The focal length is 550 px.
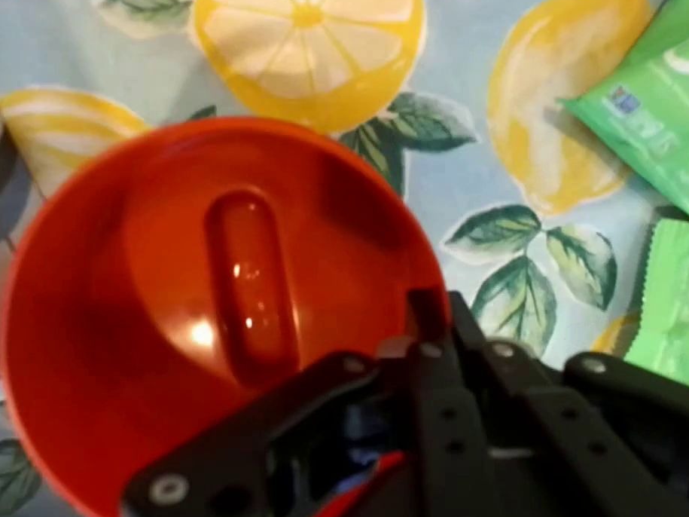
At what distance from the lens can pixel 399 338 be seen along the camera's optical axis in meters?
0.14

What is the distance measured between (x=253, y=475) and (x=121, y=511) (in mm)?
20

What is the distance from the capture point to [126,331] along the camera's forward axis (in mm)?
177

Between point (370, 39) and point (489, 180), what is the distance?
6.9cm

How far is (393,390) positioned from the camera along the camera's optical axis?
0.399ft

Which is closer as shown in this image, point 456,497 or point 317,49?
point 456,497

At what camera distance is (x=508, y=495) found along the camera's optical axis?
0.09 m

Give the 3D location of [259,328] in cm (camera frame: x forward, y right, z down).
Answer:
(19.2, -3.0, 2.4)

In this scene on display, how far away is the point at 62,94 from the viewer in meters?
0.21

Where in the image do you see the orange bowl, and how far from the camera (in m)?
[178, 287], 0.184 m

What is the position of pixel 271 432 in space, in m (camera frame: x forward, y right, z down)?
(0.097, -0.013, 0.031)

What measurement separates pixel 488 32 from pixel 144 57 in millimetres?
127

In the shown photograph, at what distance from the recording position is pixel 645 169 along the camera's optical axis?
0.20 m

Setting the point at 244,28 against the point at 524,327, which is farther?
the point at 524,327

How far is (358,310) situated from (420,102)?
0.08 m

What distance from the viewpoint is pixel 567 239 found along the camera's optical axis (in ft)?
0.73

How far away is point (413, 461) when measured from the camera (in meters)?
0.09
